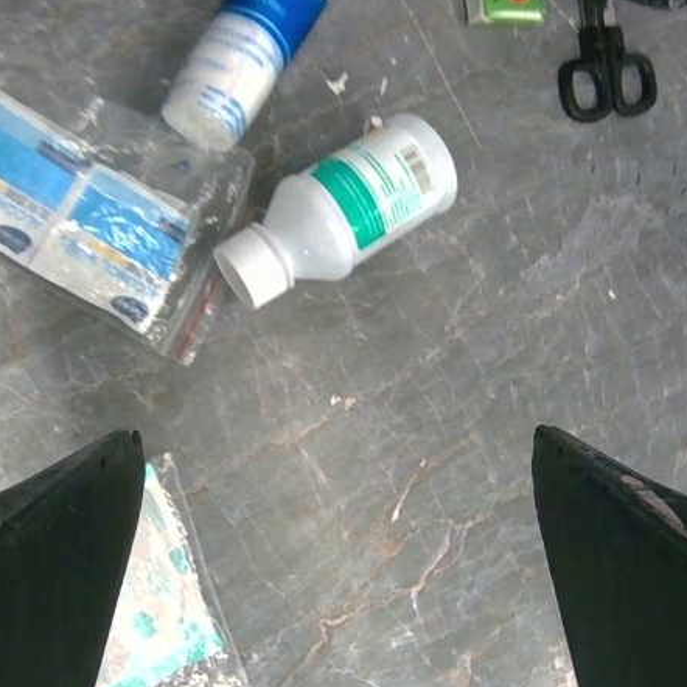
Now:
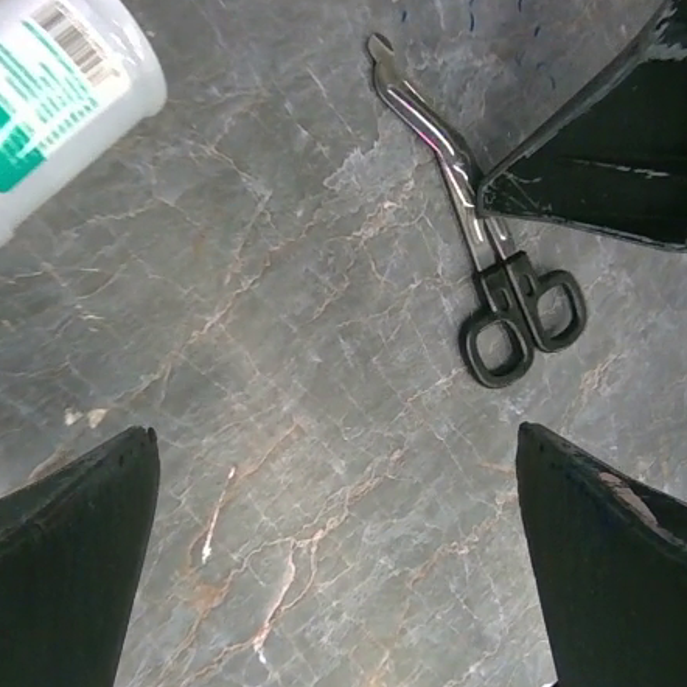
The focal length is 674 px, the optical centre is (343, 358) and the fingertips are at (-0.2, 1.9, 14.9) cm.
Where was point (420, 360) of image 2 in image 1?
[561, 412]
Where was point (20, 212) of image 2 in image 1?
[359, 261]
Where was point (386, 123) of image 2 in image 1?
[568, 240]
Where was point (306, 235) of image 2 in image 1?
[502, 308]
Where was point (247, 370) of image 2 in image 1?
[447, 393]
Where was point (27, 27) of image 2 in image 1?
[396, 157]
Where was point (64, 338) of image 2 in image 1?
[342, 345]
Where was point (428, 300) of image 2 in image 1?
[574, 371]
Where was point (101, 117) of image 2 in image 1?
[421, 214]
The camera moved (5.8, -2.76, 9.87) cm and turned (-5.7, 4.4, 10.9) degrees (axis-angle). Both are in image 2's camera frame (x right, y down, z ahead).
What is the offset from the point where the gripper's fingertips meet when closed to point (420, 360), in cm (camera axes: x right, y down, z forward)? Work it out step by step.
Same point in image 1: (561, 412)
Lens distortion: small
Without the rotation = (561, 412) rotated by (5.7, -4.4, -10.9) degrees = (505, 308)
Parallax in x = 505 - 420 = 85 px
Pixels from centre = 505 - 343 = 162 px
Depth = (focal length * move right - pixels from centre * move ahead) / parallax = (674 * 5.8 - 162 * 9.87) / 85 = (3909.2 - 1598.94) / 85 = 2310.26 / 85 = 27.2 cm
Right of the camera = (x - centre x) * depth / focal length = (420 - 343) * 27.2 / 674 = 3.1 cm
Down from the camera = (y - centre y) * depth / focal length = (360 - 358) * 27.2 / 674 = 0.1 cm
Offset = (right, down, depth) - fingertips = (3.1, 0.1, 27.2) - (-0.2, 1.9, 14.9) = (3.3, -1.8, 12.3) cm
Is that point where the fingertips would close? no
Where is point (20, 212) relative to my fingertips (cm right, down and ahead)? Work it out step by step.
Same point in image 1: (359, 261)
Lens distortion: small
Without the rotation = (359, 261) rotated by (5.7, -4.4, -10.9) degrees = (282, 195)
Parallax in x = 282 - 20 = 262 px
Pixels from centre = 282 - 343 = -61 px
Depth = (focal length * move right - pixels from centre * move ahead) / parallax = (674 * 5.8 - (-61) * 9.87) / 262 = (3909.2 - (-602.07)) / 262 = 4511.27 / 262 = 17.2 cm
Right of the camera = (x - centre x) * depth / focal length = (20 - 343) * 17.2 / 674 = -8.2 cm
Down from the camera = (y - centre y) * depth / focal length = (212 - 358) * 17.2 / 674 = -3.7 cm
Offset = (right, down, depth) - fingertips = (-8.2, -3.7, 17.2) - (-0.2, 1.9, 14.9) = (-8.0, -5.6, 2.3) cm
Is that point where the fingertips would close? no
